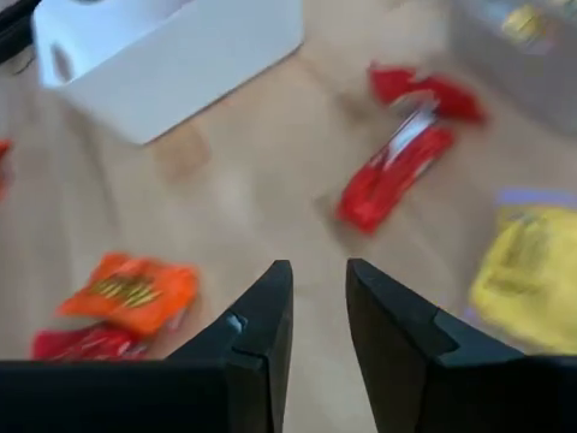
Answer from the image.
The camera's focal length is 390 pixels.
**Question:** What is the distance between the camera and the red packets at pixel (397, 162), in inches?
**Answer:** ~9.0 in

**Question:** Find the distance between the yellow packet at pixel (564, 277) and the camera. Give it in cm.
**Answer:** ~17.6 cm

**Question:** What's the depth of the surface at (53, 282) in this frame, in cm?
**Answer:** ~29.3 cm

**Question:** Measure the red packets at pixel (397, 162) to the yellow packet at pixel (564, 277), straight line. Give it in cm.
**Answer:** ~10.0 cm

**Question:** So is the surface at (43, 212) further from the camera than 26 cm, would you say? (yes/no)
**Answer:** yes

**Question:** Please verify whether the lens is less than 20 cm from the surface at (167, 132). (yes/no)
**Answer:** no

